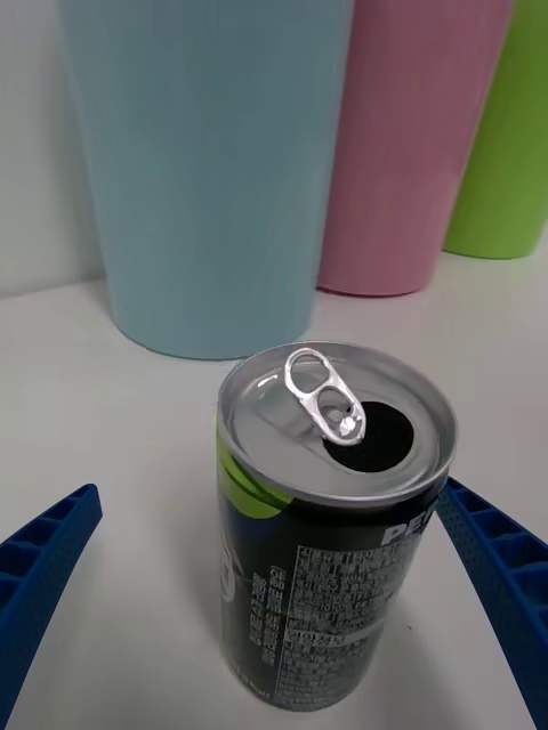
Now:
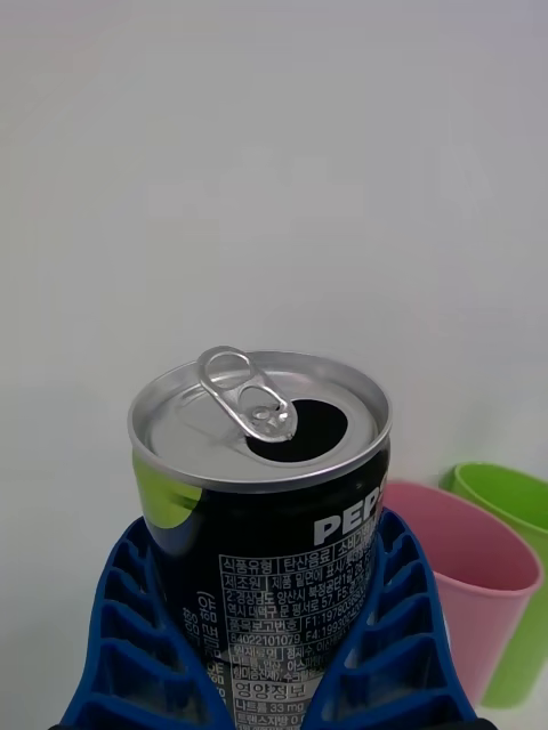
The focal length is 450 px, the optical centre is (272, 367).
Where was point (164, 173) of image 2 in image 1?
out of view
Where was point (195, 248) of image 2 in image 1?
out of view
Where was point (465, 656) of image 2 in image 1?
[432, 80]
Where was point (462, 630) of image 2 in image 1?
[425, 29]
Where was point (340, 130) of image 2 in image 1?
out of view
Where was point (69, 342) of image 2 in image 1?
out of view
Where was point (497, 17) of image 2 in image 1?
out of view
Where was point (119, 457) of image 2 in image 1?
out of view
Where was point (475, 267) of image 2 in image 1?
out of view
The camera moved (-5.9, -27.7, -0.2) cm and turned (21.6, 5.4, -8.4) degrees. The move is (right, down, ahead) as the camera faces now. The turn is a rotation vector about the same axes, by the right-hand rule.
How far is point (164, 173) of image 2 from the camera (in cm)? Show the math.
Same point in image 1: out of view, so can't triangulate
Depth ≈ 25.6 cm
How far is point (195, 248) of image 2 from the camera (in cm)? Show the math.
Same point in image 1: out of view, so can't triangulate
Depth ≈ 27.9 cm
